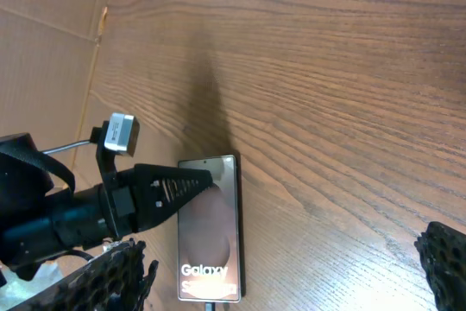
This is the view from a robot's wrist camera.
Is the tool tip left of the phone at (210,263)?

No

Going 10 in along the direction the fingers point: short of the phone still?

No

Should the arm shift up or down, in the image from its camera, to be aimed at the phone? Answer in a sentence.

To aim directly at the phone, the end effector must shift, in its own camera frame, down.

